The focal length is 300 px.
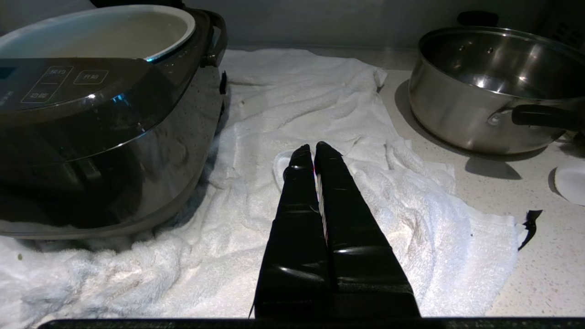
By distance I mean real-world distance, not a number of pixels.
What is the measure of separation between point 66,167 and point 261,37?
1.785 ft

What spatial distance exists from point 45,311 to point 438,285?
1.234 feet

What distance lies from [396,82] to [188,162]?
1.409ft

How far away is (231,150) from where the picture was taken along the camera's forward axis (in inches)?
16.97

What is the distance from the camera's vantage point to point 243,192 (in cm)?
37.5

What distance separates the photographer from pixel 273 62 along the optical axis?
1.981ft

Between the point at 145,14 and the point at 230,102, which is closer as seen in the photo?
the point at 145,14

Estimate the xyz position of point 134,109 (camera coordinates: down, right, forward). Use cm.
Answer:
(-4.5, -12.3, 22.7)

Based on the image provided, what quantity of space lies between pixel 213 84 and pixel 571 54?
20.76 inches

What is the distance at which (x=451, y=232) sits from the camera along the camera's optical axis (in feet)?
1.05

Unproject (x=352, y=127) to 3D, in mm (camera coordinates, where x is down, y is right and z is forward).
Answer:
(-65, 94, 472)

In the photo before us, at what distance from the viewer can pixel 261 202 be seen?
36.2 centimetres

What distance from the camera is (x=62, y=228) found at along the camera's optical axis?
10.44 inches

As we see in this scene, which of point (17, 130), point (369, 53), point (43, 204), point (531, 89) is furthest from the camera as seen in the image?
point (369, 53)

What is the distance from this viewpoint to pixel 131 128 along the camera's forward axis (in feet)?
0.75

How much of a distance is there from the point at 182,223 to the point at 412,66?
0.53 metres

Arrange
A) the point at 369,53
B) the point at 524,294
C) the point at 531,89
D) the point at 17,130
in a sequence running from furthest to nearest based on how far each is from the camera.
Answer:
the point at 369,53 → the point at 531,89 → the point at 524,294 → the point at 17,130

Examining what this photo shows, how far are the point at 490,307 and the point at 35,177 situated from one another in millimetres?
415

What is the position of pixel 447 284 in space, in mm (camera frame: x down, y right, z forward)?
(114, 151, 288)

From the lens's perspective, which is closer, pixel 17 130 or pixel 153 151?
pixel 17 130

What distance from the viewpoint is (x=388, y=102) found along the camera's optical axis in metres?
0.52

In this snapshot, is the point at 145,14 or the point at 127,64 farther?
the point at 145,14

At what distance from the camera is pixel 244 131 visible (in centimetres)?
45.8
